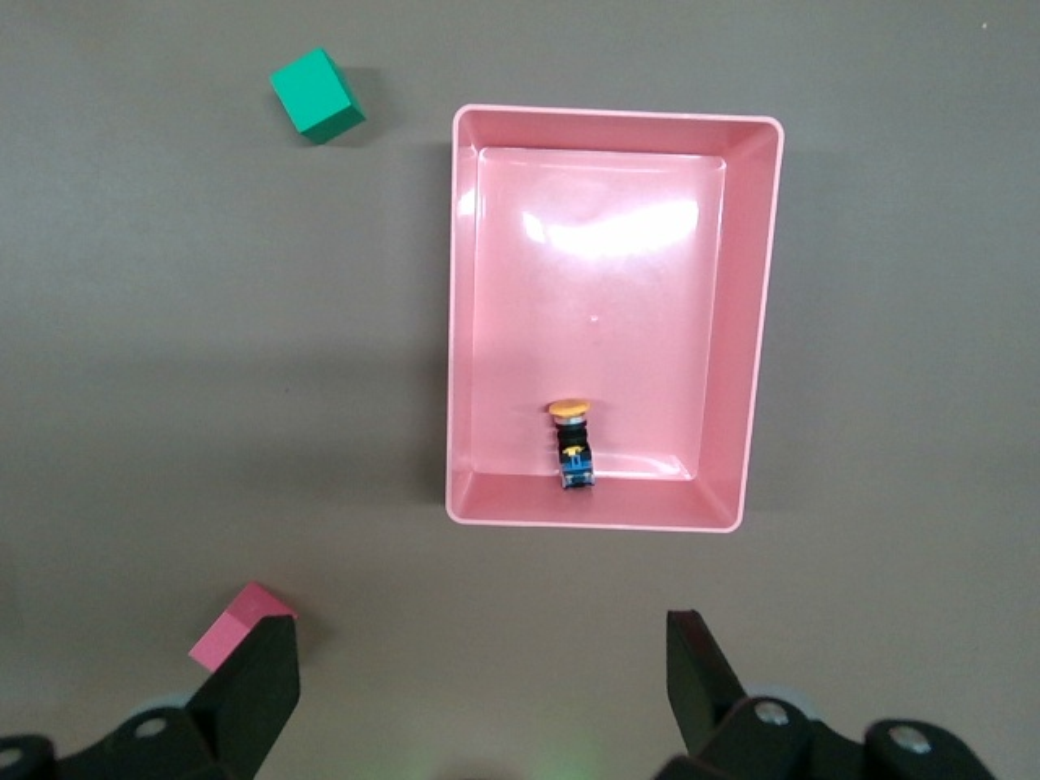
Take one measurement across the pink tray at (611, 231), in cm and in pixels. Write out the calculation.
Real size ≈ 32.2 cm
Edges: (601, 527), (619, 113)
Apparent size = √((619 - 601)² + (527 - 113)²) = 414 px
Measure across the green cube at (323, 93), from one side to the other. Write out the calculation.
Real size ≈ 5.3 cm
Edges: (288, 114), (346, 81)
Apparent size = √((346 - 288)² + (114 - 81)²) = 67 px
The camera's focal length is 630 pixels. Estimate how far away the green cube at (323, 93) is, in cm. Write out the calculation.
Distance from the camera = focal length · real size / apparent size = 630 · 5.3 / 67 = 49.8 cm
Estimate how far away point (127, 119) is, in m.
0.54
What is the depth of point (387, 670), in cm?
64.7
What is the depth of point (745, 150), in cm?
50.0
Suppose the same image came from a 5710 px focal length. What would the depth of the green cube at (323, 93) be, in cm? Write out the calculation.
Distance from the camera = focal length · real size / apparent size = 5710 · 5.3 / 67 = 451.7 cm
